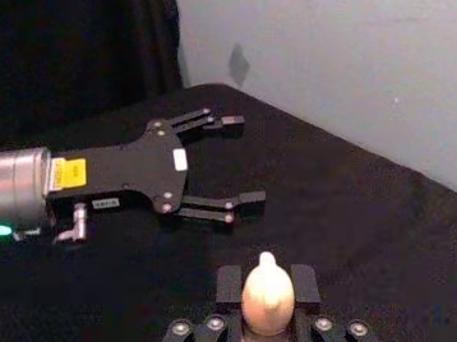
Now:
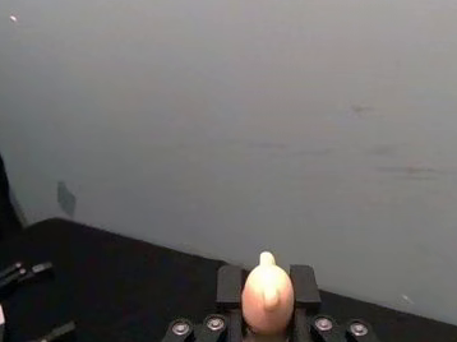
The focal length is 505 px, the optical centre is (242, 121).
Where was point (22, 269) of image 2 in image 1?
[210, 117]
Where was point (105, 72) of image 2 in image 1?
out of view
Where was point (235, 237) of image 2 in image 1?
[445, 147]
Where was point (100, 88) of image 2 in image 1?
out of view
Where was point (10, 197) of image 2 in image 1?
[179, 54]
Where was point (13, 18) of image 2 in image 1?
out of view
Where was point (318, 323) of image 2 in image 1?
on the gripper
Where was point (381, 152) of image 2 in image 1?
out of view
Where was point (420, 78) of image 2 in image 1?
out of view
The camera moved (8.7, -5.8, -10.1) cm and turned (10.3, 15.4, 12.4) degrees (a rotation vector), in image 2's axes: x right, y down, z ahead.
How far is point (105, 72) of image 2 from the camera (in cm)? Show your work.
Same point in image 1: out of view, so can't triangulate
Estimated depth ≈ 68.3 cm
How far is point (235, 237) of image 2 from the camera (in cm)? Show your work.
Same point in image 1: (445, 147)
Lens distortion: small
Corrected for the turn = (445, 147) rotated by (-10.3, -15.4, -12.4) degrees = (313, 206)
Shift in x = 313 - 235 = 78 px
Pixels from centre = 313 - 242 = 71 px
Depth = (focal length · move right - pixels from centre · move ahead) / shift = (505 · 8.7 - 71 · (-10.1)) / 78 = (4393.5 - (-717.1)) / 78 = 5110.6 / 78 = 65.5 cm
